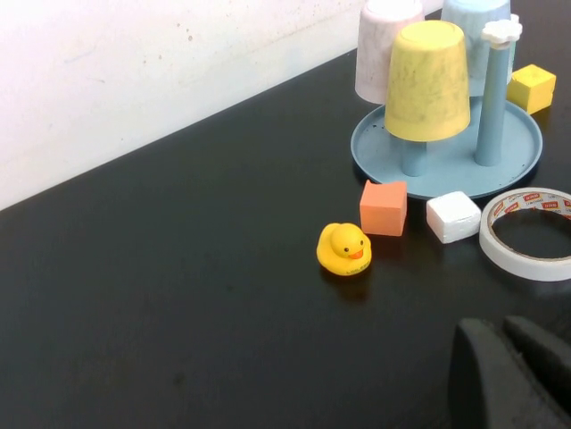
The distance from the camera to the yellow cube at (532, 85) comes out to 56.9 cm.
The orange block at (384, 201) has a width of 4.0 cm.
